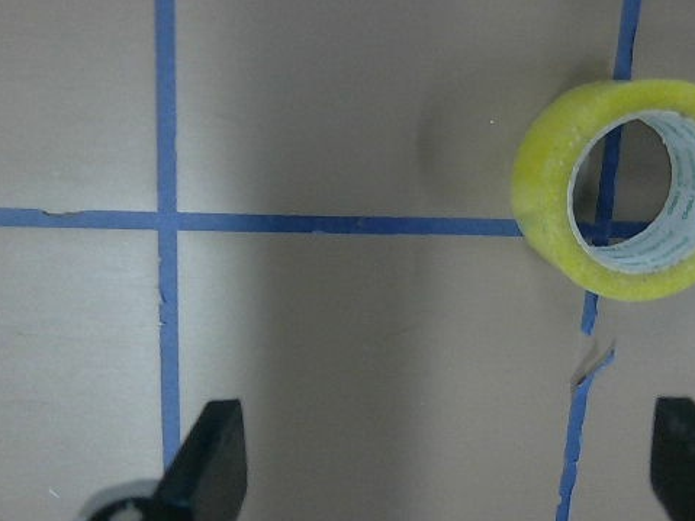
more distant: the surface at (576, 235) or the surface at (626, 330):
The surface at (626, 330).
the surface at (187, 167) compared to the surface at (231, 497), nearer:
The surface at (231, 497).
line length the surface at (576, 235) to the surface at (626, 330):
10.3 cm.
the surface at (334, 180) depth (from camera):
36.3 cm.
